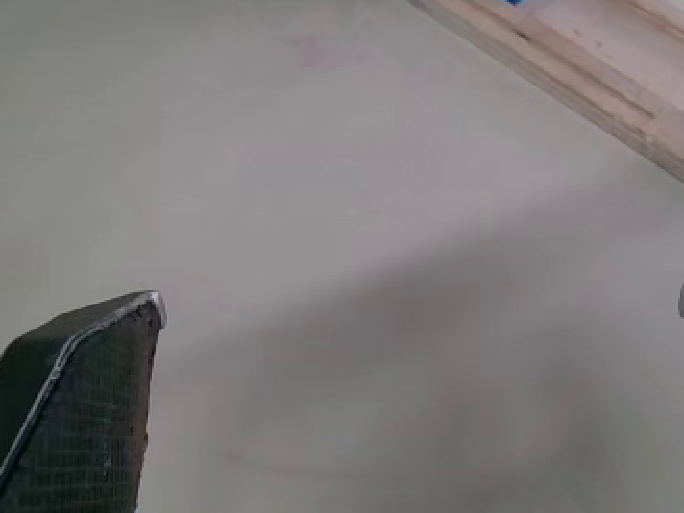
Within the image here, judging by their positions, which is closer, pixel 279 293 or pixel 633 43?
pixel 279 293

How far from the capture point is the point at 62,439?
0.069 m

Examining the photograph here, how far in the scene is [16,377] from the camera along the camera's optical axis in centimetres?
7.0

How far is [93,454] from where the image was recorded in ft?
0.249

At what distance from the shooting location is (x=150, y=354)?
0.102 meters

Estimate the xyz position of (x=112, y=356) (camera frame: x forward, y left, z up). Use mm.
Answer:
(83, 25, -11)

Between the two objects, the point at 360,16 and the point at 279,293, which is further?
the point at 360,16

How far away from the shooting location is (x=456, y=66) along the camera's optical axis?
0.249m

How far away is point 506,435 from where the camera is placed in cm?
18.1

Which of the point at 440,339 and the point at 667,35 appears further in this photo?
the point at 667,35

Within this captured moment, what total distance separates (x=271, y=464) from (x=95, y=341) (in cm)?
10.2

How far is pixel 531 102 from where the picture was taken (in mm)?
241

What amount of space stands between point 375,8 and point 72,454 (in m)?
0.221

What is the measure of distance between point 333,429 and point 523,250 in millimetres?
75

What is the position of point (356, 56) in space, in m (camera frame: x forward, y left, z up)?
(0.251, -0.005, 0.065)

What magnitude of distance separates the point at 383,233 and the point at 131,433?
0.439 ft

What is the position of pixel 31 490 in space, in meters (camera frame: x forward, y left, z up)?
(0.063, 0.026, -0.020)

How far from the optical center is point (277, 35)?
0.838 ft

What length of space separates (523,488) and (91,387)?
125 mm

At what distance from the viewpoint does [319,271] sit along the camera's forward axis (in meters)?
0.206

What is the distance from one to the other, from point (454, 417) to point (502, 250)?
5.3 centimetres
